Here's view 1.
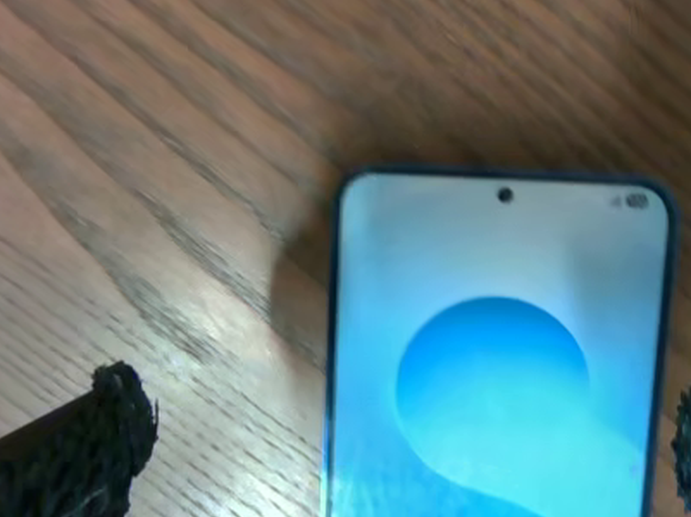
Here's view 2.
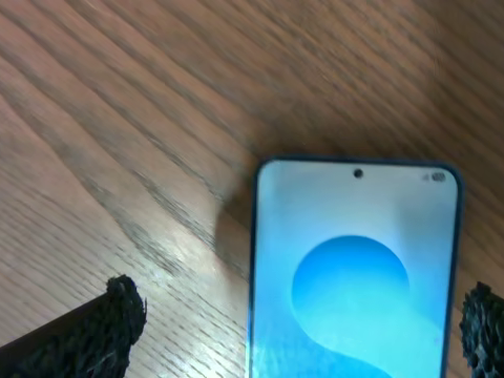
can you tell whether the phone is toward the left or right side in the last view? right
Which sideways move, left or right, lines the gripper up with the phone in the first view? right
